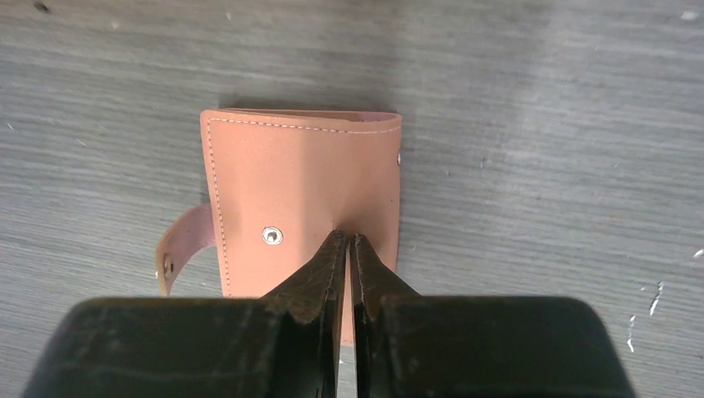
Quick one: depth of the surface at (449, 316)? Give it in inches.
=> I'd estimate 1.3 in.
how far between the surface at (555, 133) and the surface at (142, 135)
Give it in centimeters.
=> Estimated: 17.1 cm.
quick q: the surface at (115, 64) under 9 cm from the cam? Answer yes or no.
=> no
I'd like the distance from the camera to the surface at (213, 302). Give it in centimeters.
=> Roughly 3.4 cm.
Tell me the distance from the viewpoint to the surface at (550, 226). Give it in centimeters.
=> I'd estimate 14.8 cm.
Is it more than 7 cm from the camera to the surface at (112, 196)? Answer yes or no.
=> yes
